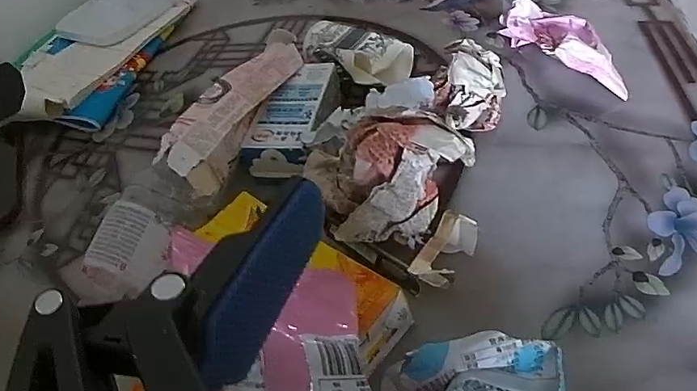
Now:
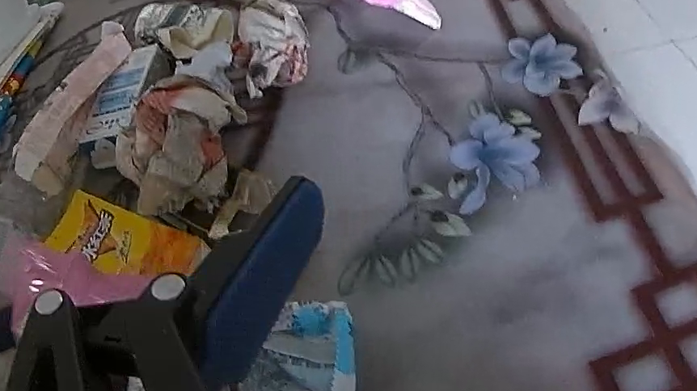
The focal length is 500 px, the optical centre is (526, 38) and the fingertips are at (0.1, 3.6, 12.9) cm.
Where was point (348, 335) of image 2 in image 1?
[561, 374]
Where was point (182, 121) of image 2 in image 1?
[415, 157]
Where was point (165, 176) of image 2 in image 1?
[380, 207]
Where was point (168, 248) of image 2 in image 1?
[358, 278]
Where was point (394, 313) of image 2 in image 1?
[598, 359]
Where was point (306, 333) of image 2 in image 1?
[518, 369]
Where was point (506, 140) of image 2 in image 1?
out of view
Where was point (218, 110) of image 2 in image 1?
[450, 151]
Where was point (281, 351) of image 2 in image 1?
[498, 385]
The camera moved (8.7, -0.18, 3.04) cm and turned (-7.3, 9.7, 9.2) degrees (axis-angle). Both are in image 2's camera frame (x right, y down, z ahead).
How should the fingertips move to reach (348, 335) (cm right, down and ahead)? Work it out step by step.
In image 1: (561, 374)
Lens distortion: too large to triangulate
Depth by eye ≈ 18.9 cm
Right of the camera ≈ -8.2 cm
Down from the camera ≈ 13.7 cm
Offset = (right, down, depth) − fingertips = (-8.2, 13.7, 18.9) − (0.1, 3.6, 12.9) = (-8.3, 10.1, 6.0) cm
If I closed now, would that point be between the fingertips? no
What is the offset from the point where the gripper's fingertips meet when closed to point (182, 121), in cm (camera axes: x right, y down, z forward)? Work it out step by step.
In image 1: (415, 157)
Lens distortion: too large to triangulate
Depth by eye ≈ 20.8 cm
Right of the camera ≈ -17.6 cm
Down from the camera ≈ 4.2 cm
Offset = (right, down, depth) − fingertips = (-17.6, 4.2, 20.8) − (0.1, 3.6, 12.9) = (-17.7, 0.6, 7.9) cm
If I closed now, would that point be between the fingertips? no
